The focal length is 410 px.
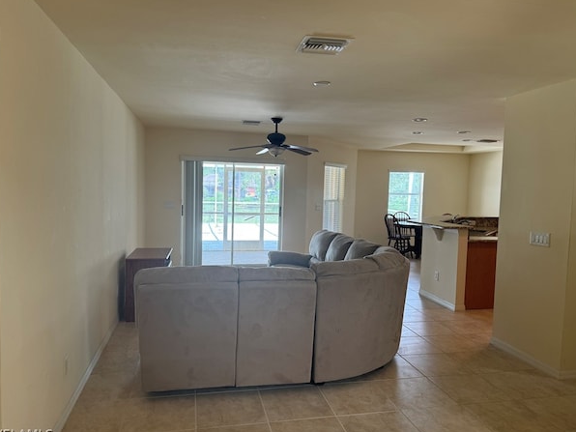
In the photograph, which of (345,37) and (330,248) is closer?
(345,37)

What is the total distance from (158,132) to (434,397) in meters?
5.54

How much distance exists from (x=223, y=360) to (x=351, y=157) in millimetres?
6253

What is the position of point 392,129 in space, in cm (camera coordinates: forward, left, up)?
(620, -157, 129)

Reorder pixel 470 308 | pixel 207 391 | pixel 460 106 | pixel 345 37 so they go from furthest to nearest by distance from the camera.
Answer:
pixel 470 308 → pixel 460 106 → pixel 207 391 → pixel 345 37

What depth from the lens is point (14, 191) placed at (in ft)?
6.02

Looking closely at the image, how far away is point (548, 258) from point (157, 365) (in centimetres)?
325

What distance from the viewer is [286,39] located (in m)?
2.50

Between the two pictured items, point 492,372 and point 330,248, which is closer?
point 492,372

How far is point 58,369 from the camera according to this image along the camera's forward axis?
8.04ft

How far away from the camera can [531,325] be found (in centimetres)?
369

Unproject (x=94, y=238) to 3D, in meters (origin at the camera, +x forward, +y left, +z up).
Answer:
(3.29, 1.54, -0.18)

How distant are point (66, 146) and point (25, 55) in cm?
70

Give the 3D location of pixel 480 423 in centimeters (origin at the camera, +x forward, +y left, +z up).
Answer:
(271, -126, -136)

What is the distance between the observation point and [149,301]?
2.75 metres

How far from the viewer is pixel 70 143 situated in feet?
8.66

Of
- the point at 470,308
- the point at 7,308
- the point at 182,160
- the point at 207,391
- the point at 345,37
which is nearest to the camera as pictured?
the point at 7,308

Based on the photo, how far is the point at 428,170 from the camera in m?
9.81

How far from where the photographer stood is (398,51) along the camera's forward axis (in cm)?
266

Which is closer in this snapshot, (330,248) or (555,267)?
(555,267)

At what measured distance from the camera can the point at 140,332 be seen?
2799mm

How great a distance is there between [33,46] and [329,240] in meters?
3.84

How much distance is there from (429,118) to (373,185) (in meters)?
4.56
